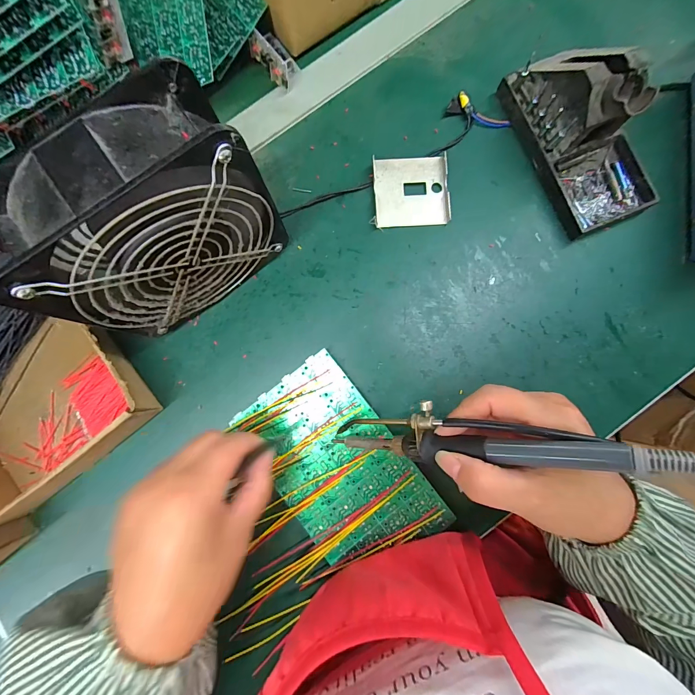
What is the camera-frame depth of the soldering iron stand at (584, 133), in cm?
28.1
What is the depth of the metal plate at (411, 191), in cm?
31.4
